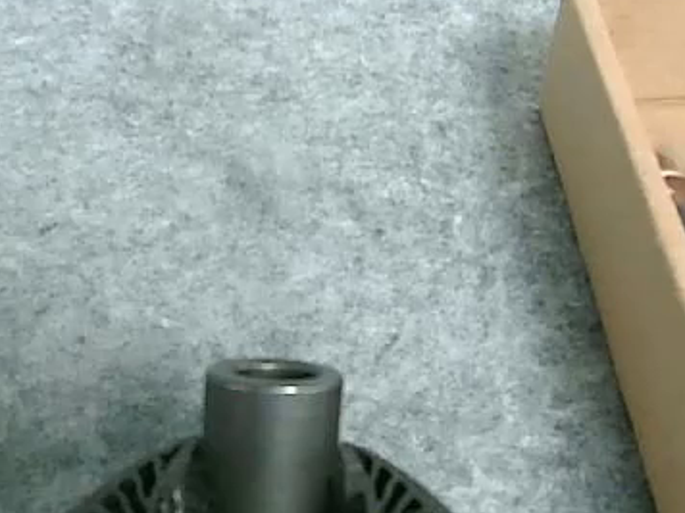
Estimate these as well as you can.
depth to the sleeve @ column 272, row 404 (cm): 11.3
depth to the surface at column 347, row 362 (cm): 19.1
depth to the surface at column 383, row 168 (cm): 22.6
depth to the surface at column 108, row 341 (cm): 19.0
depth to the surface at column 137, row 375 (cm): 18.5
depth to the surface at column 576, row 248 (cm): 21.4
